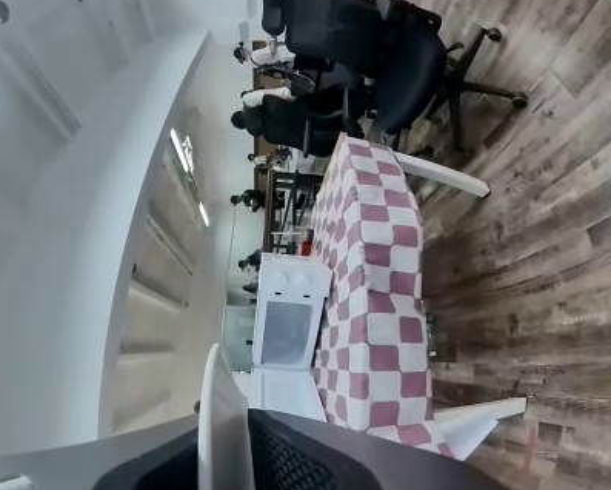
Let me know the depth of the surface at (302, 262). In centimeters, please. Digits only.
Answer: 84.8
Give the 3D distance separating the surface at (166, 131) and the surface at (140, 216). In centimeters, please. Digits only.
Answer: 111.6
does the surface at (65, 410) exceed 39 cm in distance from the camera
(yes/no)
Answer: yes
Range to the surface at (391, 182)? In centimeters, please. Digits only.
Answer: 80.4
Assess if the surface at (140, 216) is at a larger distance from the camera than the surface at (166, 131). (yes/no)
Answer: no
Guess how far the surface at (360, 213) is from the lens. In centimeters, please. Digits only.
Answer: 71.8
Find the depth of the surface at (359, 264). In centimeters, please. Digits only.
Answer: 65.0
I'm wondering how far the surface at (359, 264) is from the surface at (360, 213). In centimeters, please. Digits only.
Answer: 16.1
